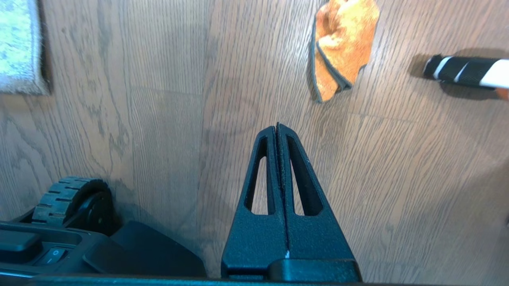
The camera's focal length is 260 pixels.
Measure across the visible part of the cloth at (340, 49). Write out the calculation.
Actual size ~ 9.0 cm
Opposite edges: (310, 44), (370, 55)
Size in pixels = sqrt((370 - 310)**2 + (55 - 44)**2) = 61 px
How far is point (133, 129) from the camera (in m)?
0.47
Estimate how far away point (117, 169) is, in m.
0.50
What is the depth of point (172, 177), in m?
0.50
